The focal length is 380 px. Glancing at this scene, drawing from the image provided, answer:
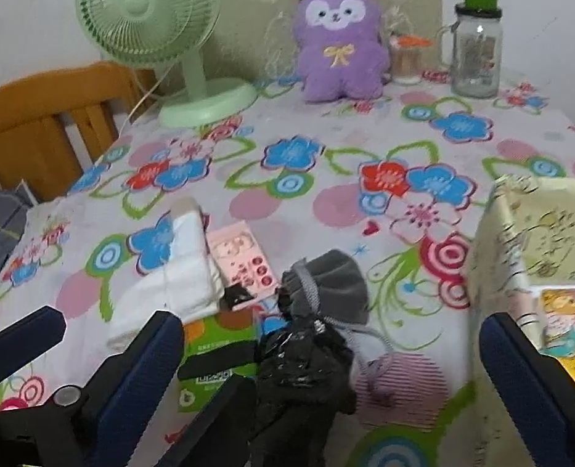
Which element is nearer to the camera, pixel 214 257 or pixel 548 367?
pixel 548 367

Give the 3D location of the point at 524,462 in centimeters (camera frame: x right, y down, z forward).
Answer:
(9.1, 9.5, 10.9)

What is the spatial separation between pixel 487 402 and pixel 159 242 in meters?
0.305

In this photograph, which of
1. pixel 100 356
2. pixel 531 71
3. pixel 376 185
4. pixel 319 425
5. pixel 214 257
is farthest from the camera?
pixel 531 71

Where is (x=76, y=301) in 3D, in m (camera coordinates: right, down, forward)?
(-0.199, 0.065, 0.313)

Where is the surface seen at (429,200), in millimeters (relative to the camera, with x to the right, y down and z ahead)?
(132, -30, 336)

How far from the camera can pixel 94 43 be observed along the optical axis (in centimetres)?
45.0

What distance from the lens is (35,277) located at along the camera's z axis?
0.347m

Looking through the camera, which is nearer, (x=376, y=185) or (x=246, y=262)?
(x=246, y=262)

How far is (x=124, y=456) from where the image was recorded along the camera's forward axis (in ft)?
0.256

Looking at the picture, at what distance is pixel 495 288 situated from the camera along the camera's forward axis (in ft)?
0.543

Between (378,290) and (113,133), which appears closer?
(378,290)

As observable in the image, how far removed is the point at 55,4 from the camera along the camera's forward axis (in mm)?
594

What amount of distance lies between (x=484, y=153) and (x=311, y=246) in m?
0.232

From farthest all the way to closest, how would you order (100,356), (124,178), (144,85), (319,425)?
(144,85) → (124,178) → (100,356) → (319,425)

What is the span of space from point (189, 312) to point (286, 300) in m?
0.065

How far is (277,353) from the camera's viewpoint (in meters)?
0.201

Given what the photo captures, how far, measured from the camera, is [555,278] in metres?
0.212

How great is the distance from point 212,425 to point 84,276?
0.304 m

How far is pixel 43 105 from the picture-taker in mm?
730

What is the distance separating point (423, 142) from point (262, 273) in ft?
0.840

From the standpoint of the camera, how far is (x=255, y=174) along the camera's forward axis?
41.9 centimetres

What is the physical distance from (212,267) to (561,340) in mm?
240
